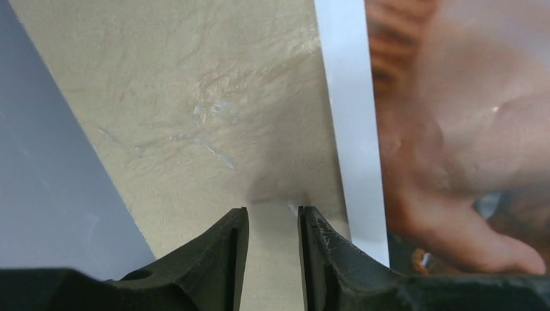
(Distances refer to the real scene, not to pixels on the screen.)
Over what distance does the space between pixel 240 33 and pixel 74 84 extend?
0.311 feet

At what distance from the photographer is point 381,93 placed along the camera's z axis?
0.384 ft

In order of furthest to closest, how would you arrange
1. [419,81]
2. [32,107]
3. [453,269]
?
[32,107]
[453,269]
[419,81]

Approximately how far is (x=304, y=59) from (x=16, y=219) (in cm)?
22.9

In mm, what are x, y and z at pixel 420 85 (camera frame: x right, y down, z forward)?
(53, -26, 111)

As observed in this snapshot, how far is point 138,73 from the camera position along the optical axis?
0.146 metres

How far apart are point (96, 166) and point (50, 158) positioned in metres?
0.032

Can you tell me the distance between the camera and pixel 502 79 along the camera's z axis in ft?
0.336

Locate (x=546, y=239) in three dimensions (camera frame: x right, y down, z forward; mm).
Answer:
(111, 34, 120)

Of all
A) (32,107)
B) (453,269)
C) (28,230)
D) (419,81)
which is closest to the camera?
(419,81)

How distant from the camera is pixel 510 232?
12.3 cm

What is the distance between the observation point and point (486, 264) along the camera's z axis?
13.3 cm

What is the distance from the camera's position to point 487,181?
11.8 centimetres

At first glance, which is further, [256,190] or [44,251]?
[44,251]

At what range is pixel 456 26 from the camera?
0.100 metres

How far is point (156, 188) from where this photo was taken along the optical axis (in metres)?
0.174

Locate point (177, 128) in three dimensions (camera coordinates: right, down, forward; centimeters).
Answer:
(-4.7, -1.3, 15.3)

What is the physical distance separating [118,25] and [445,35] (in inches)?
5.18

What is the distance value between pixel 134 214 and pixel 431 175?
164 mm

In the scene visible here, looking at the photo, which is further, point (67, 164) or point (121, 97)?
point (67, 164)

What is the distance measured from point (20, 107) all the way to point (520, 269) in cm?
26.3

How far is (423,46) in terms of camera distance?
10.6cm

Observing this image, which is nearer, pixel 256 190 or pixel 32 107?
pixel 256 190
